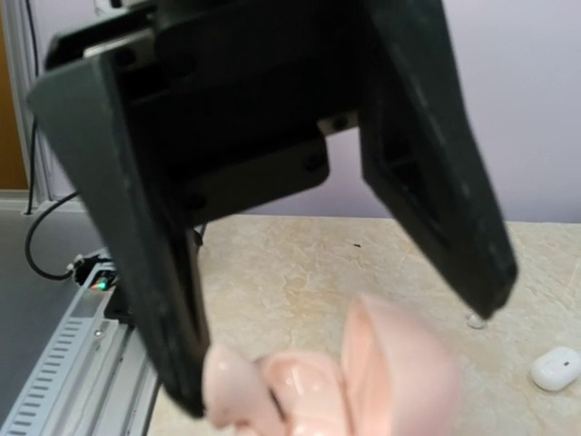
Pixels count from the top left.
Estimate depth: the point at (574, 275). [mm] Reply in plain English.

The point at (574, 275) is at a depth of 602 mm.

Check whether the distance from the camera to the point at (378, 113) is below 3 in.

No

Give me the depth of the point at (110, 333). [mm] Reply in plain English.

Measured from the camera, the point at (110, 333) is 474 mm away.

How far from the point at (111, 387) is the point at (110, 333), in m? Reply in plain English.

The point at (110, 333) and the point at (111, 387) sit about 0.075 m from each other.

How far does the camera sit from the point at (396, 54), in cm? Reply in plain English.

The range from the camera to the point at (396, 54) is 9.4 cm.

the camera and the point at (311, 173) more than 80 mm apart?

Yes

